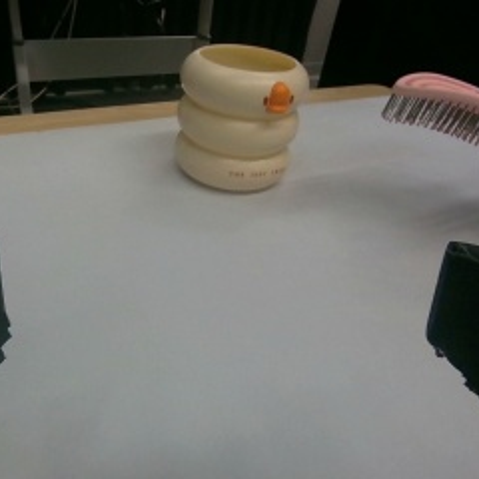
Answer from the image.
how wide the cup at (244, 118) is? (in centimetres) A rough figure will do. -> 10 cm
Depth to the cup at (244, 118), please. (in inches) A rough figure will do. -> 13 in
